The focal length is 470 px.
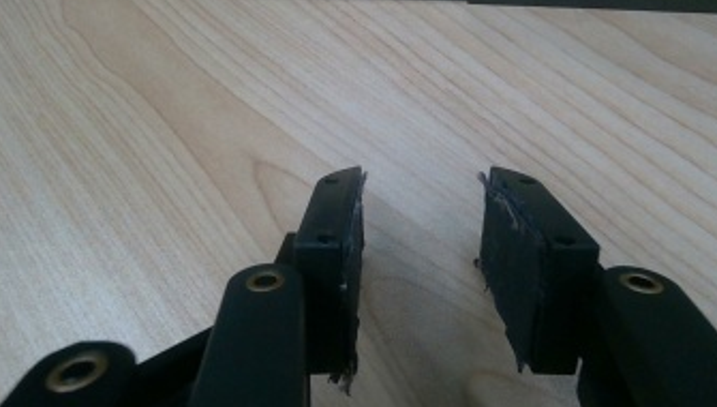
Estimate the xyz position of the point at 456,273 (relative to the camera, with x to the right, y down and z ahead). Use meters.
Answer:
(0.023, 0.016, 0.109)

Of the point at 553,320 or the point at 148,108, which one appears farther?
the point at 148,108

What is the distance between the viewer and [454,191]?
0.392 feet

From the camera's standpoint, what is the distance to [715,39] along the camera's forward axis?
13.7 cm

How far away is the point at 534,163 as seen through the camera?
12.2 centimetres

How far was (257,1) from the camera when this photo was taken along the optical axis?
16.4cm

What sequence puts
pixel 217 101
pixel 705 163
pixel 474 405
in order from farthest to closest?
pixel 217 101
pixel 705 163
pixel 474 405

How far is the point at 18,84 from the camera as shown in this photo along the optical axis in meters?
0.152

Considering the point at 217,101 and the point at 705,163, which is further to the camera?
the point at 217,101

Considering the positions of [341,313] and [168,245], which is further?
[168,245]

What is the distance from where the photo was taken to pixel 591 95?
131 millimetres

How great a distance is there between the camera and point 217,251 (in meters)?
0.117

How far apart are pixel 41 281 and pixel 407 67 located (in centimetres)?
11.4

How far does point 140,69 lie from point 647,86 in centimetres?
15.6

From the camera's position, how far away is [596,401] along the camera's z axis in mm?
66

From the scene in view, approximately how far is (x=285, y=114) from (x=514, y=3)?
0.085 metres

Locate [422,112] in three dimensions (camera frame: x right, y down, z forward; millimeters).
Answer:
(19, -26, 133)

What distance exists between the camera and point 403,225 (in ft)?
0.381

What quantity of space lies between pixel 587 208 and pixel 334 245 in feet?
0.247

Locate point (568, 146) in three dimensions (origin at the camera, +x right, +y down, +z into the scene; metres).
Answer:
(0.057, -0.015, 0.123)

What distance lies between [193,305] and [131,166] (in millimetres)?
48

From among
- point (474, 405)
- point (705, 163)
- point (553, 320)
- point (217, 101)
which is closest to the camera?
point (553, 320)

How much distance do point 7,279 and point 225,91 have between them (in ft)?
0.245
